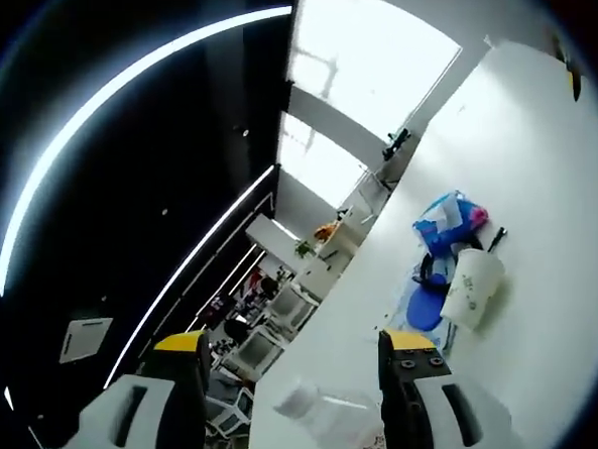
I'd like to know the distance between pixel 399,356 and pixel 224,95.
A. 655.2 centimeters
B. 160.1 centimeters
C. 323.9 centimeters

C

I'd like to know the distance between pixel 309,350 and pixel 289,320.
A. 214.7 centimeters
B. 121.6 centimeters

A

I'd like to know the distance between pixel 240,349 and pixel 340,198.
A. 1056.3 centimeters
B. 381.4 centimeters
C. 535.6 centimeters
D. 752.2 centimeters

B

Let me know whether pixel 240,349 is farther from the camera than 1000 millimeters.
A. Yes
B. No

A

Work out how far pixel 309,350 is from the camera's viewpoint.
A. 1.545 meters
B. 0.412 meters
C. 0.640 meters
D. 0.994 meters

C

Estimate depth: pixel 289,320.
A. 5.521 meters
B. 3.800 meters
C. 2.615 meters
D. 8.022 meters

C

